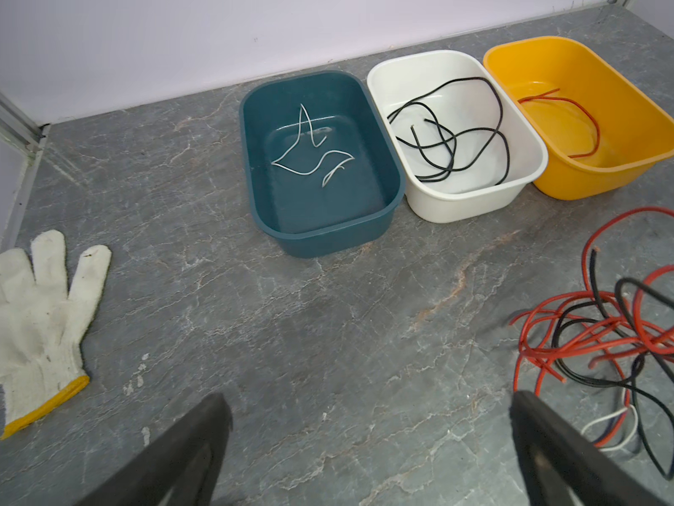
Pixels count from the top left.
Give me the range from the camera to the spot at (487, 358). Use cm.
About 26.9 centimetres
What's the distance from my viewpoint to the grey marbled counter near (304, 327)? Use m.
About 0.304 metres
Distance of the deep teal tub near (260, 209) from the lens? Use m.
About 0.309 metres
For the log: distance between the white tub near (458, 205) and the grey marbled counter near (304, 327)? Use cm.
About 20.4 centimetres
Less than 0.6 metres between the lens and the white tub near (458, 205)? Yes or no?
Yes
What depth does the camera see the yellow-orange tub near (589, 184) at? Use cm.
About 29.9 centimetres
